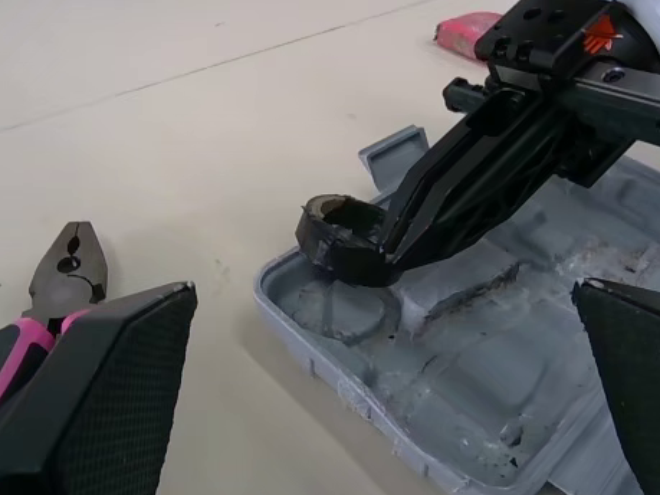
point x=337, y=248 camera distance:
202 mm.
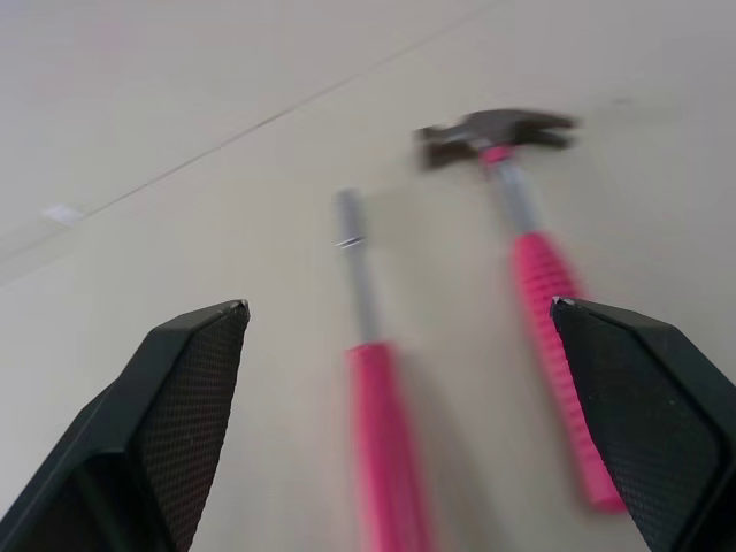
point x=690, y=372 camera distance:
65 mm.
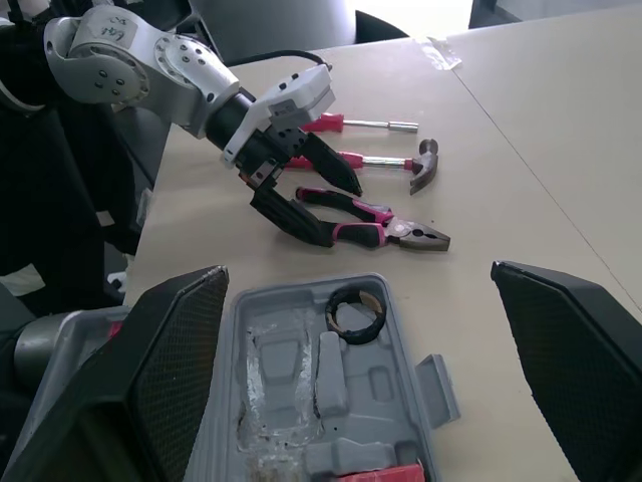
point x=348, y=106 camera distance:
516 mm.
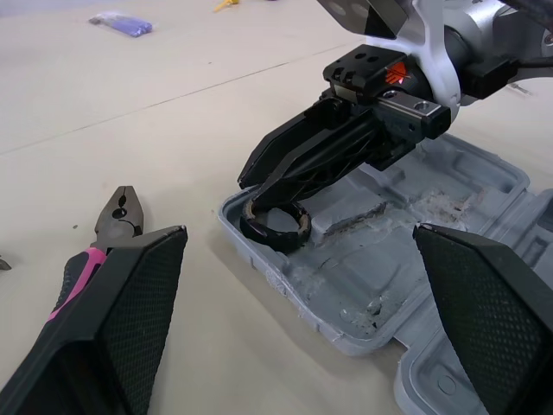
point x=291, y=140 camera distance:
216 mm.
